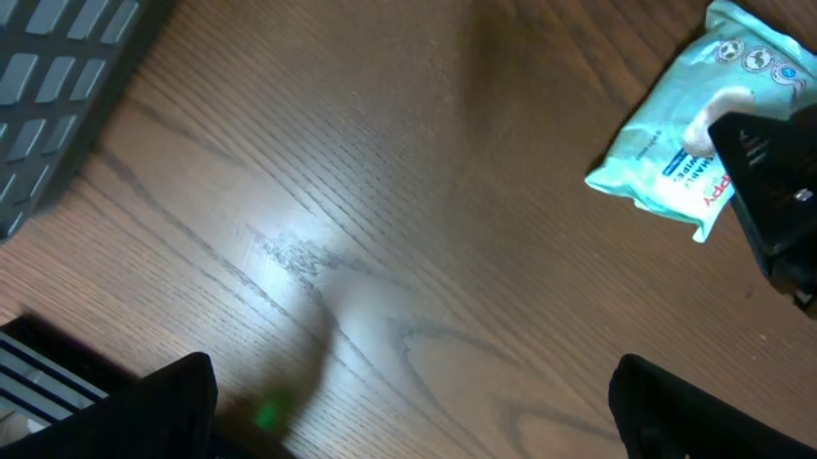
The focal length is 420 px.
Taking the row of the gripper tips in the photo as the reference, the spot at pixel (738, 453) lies below it.
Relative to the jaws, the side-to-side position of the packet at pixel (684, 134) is 16 centimetres to the right.
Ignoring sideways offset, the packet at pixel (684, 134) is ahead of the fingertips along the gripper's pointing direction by 18 centimetres.
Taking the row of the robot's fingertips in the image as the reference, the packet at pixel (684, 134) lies above it.
